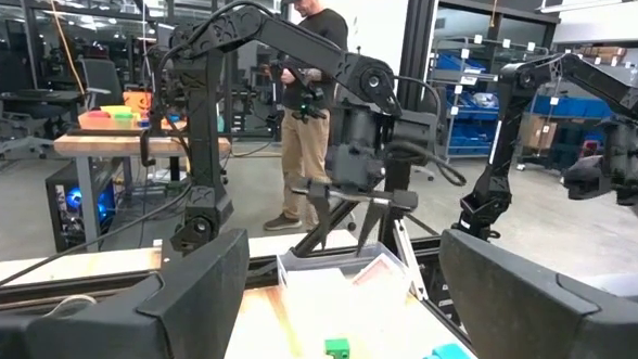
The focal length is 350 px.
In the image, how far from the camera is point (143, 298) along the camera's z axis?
0.063 meters

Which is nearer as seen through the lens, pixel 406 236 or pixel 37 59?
pixel 406 236

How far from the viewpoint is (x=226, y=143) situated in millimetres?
1789

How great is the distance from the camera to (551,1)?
5.205m

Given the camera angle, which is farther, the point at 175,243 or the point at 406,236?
the point at 406,236

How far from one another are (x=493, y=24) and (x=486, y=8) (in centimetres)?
24.3

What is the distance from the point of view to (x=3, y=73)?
11.324ft

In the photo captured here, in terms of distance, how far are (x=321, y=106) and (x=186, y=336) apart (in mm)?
2072

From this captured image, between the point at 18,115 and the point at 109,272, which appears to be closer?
the point at 109,272

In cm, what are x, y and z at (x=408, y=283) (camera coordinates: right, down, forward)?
(14.0, 16.3, 54.6)

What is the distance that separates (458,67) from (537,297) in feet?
16.876

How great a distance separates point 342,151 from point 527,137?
5526 mm

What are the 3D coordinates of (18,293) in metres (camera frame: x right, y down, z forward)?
(-0.460, 0.175, 0.528)

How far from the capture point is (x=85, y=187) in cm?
162.6

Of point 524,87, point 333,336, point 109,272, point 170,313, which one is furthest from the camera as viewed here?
point 524,87

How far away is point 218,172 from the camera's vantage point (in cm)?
55.2

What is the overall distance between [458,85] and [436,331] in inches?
181.86

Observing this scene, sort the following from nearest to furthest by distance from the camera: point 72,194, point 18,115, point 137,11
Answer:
point 72,194
point 18,115
point 137,11

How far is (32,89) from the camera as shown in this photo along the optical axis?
3617 millimetres

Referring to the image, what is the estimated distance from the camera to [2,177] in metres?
3.295

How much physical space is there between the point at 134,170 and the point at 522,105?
3.056m

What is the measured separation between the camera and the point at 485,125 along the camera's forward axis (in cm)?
494.1

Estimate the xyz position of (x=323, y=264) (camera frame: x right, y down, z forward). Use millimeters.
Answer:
(9, 151, 623)
